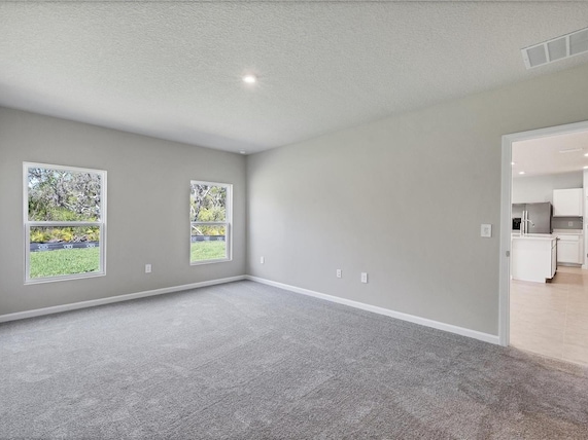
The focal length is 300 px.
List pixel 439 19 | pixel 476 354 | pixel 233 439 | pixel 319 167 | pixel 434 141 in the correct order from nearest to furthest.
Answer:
pixel 233 439 → pixel 439 19 → pixel 476 354 → pixel 434 141 → pixel 319 167

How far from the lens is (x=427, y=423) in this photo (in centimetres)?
185

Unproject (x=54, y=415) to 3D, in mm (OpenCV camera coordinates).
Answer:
(-1484, 1213, 1836)

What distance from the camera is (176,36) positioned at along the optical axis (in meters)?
2.16

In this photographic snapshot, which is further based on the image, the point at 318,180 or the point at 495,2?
the point at 318,180

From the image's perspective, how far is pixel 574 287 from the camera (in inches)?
220

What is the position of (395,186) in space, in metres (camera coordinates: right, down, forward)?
(1.29, -0.42, 3.87)

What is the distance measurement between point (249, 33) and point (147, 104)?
6.11 feet

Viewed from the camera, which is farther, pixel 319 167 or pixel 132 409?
pixel 319 167

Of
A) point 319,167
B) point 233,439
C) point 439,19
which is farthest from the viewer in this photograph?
point 319,167

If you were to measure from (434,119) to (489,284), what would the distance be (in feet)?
6.19

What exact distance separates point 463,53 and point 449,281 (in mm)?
2251

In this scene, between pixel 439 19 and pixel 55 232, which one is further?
pixel 55 232

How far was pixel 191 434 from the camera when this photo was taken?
1.71 m

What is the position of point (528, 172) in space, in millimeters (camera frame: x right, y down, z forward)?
(6127, -1250, 8049)

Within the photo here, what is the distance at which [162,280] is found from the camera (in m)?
4.90

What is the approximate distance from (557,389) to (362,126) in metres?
3.33

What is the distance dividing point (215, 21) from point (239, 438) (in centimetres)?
258

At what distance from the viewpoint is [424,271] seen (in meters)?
3.59

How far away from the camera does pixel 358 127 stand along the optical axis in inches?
167

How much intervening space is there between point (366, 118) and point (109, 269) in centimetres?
417

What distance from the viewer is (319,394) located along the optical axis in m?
2.13

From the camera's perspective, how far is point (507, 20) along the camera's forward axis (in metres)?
2.03
